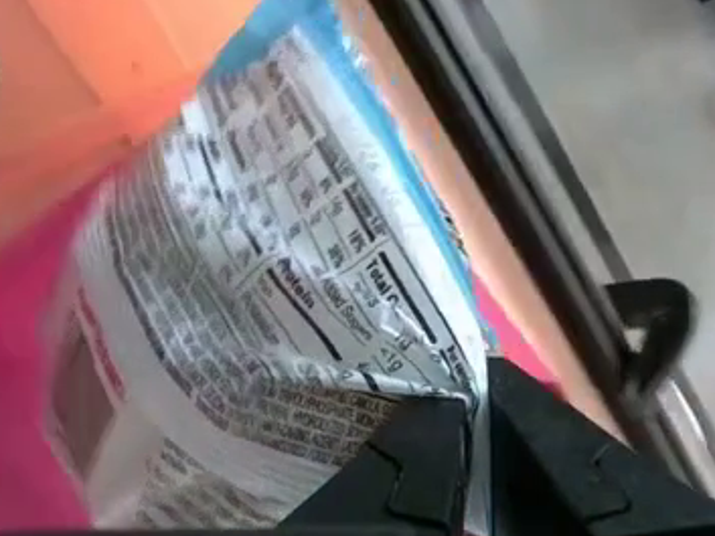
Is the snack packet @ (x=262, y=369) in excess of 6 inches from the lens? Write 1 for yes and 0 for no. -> 0
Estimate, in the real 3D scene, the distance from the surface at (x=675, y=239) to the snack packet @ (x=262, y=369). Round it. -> 86 inches
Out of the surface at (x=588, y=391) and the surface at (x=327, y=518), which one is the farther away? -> the surface at (x=588, y=391)
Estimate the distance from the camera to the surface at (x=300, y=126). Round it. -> 4 inches
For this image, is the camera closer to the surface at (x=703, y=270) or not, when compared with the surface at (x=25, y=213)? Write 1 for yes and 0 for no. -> 0
